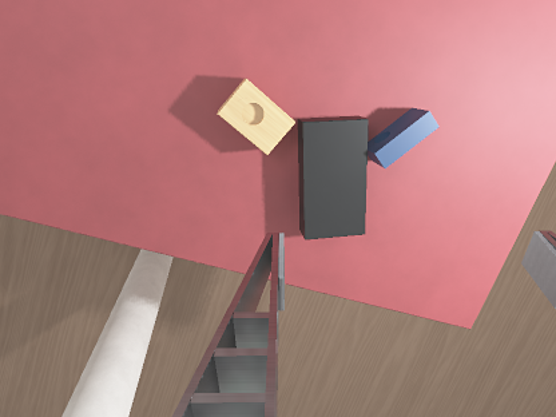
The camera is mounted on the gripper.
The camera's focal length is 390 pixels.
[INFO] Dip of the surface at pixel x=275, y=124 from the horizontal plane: 0 degrees
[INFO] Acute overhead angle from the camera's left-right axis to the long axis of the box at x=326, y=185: 88 degrees
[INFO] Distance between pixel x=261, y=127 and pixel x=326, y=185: 4 inches
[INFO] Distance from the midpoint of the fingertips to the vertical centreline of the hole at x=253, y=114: 1 inch
